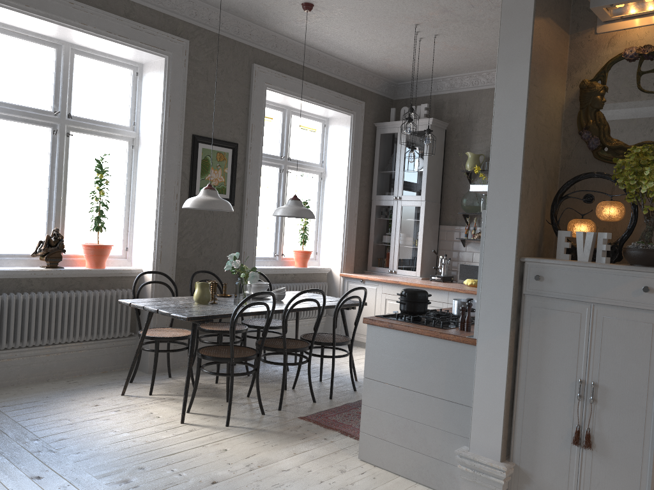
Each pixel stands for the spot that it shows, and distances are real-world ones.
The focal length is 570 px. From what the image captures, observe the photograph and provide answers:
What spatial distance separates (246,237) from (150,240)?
1.01 meters

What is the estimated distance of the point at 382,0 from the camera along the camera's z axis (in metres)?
4.70

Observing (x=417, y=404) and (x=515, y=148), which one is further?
(x=417, y=404)

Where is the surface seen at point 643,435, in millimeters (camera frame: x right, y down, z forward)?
(1233, 805, 2388)

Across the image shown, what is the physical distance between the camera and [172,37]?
4940 millimetres

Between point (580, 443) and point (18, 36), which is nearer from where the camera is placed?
point (580, 443)

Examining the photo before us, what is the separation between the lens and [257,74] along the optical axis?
5679 mm

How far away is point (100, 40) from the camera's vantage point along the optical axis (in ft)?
14.9

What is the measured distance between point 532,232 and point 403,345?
3.12ft

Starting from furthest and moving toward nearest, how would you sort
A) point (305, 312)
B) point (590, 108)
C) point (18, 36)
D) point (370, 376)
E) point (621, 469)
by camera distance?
1. point (305, 312)
2. point (18, 36)
3. point (370, 376)
4. point (590, 108)
5. point (621, 469)

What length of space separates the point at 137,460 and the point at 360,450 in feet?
4.16

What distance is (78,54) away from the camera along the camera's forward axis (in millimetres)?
4761

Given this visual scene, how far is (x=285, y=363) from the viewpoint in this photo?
4250 millimetres

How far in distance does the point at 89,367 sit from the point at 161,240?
4.00ft

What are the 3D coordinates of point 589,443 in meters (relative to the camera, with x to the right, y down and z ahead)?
(1.06, 0.88, 2.51)

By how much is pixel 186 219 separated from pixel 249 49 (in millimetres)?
1830

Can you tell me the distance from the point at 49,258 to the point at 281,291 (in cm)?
186

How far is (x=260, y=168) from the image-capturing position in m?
5.80

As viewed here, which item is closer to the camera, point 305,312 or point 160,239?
point 160,239

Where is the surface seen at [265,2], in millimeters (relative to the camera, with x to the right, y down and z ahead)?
(-747, -2110, 4912)

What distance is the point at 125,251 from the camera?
5187 millimetres

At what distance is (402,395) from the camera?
10.5ft

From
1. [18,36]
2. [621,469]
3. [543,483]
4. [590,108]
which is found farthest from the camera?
[18,36]
